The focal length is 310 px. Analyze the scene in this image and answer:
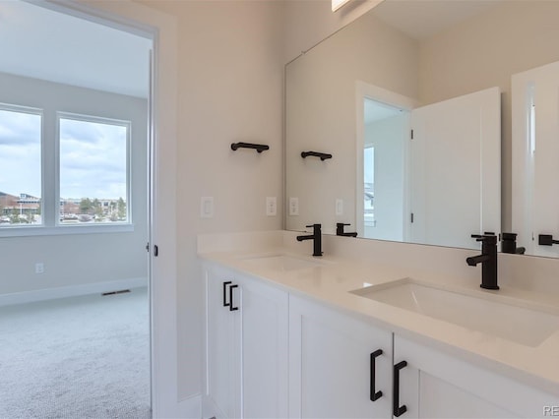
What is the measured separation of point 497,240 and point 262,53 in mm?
1665

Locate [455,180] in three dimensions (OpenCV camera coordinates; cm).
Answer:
(70, -12, 120)

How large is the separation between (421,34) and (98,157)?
4.24 m

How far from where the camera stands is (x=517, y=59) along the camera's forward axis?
102cm

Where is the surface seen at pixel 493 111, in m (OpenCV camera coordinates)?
(0.78, -0.35, 1.08)

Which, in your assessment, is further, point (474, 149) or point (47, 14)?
point (47, 14)

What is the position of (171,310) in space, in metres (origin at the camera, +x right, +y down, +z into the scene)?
(-0.56, 0.53, 1.63)

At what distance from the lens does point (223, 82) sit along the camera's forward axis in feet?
5.87

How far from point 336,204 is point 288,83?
88 centimetres

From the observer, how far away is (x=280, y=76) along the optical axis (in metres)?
2.05

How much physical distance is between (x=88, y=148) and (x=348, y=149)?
3.86 metres

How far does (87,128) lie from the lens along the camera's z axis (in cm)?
417

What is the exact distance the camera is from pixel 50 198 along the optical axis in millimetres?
3926

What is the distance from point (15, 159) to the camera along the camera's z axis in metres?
3.77

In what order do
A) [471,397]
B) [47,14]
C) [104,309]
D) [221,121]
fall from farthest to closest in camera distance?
[104,309]
[47,14]
[221,121]
[471,397]

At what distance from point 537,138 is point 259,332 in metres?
1.17

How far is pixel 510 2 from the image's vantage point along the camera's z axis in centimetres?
103

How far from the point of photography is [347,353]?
811mm

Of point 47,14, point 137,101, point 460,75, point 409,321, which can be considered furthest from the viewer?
point 137,101

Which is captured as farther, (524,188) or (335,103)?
(335,103)

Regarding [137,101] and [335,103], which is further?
[137,101]

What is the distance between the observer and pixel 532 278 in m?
0.95

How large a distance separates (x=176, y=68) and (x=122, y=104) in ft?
10.6
